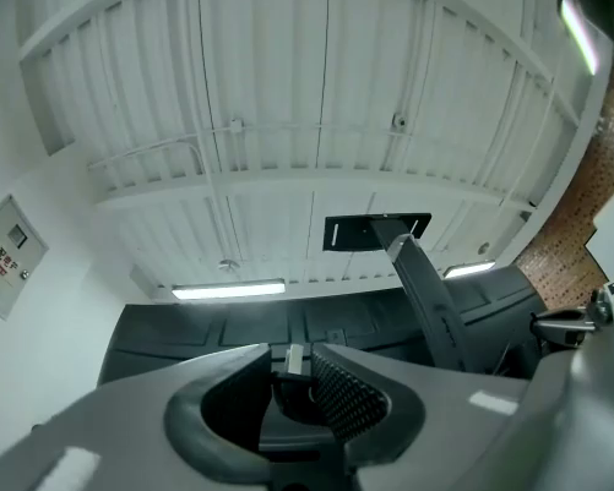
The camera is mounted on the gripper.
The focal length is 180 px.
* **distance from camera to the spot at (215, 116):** 1.00 m
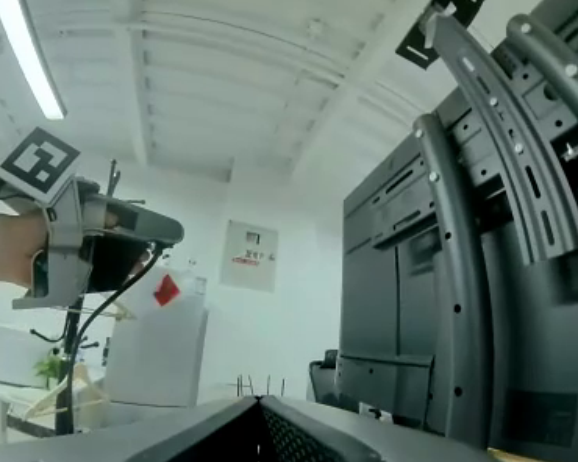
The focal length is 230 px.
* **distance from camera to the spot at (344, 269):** 0.77 m
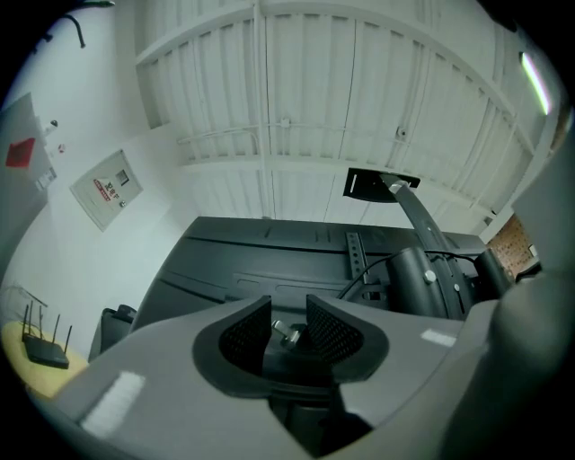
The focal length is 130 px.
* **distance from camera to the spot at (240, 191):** 1.82 m
